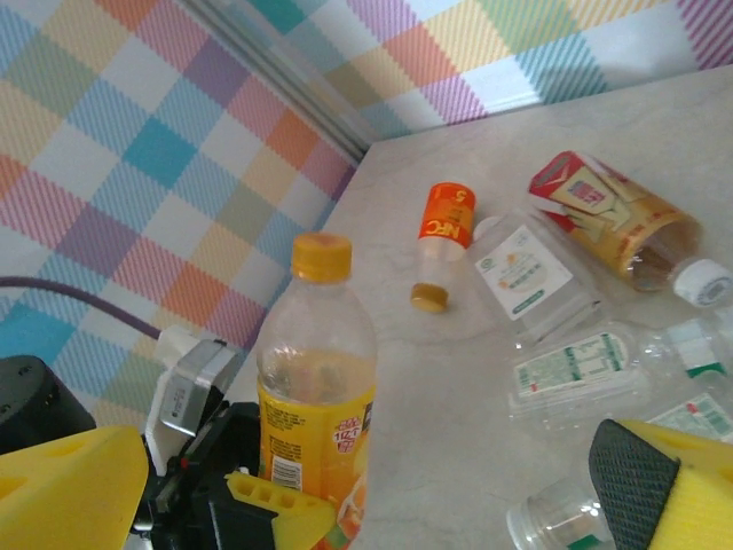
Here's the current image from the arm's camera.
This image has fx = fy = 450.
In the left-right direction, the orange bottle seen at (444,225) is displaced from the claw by 89 millimeters to the right.
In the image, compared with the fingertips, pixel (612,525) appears lower.
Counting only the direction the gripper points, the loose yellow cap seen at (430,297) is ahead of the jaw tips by 353 millimeters.
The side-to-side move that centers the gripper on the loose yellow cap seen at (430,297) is 70 millimeters to the right.
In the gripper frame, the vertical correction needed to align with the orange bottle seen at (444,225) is 96 millimeters down.
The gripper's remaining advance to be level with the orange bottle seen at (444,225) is 403 millimeters.
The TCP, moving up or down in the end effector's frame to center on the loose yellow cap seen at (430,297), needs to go 159 millimeters down.
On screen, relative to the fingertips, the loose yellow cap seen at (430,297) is higher.
